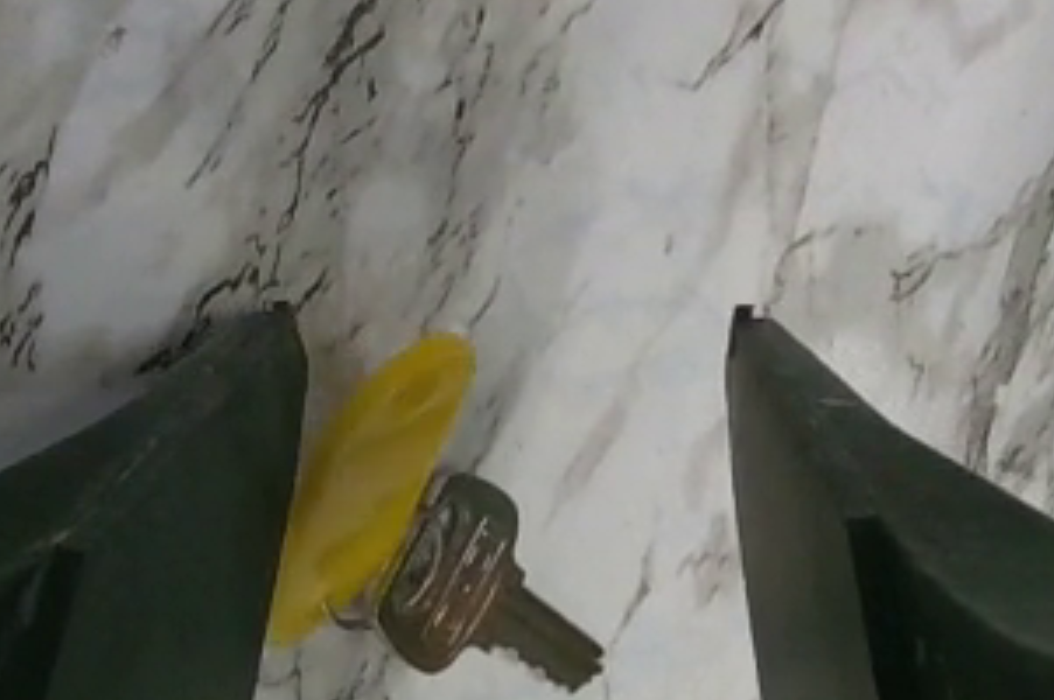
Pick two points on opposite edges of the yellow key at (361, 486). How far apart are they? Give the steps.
Real span ~ 3.9 cm
Edge pixels: (294, 640), (427, 336)
Span in pixels = sqrt((427 - 294)**2 + (640 - 336)**2) = 332 px
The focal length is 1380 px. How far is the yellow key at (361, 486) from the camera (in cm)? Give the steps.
Depth = focal length * real span / span in pixels = 1380 * 3.9 / 332 = 16.2 cm
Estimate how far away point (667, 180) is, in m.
0.192
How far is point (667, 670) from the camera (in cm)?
22.1
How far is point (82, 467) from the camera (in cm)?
10.1
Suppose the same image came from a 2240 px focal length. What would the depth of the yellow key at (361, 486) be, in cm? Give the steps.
Depth = focal length * real span / span in pixels = 2240 * 3.9 / 332 = 26.3 cm
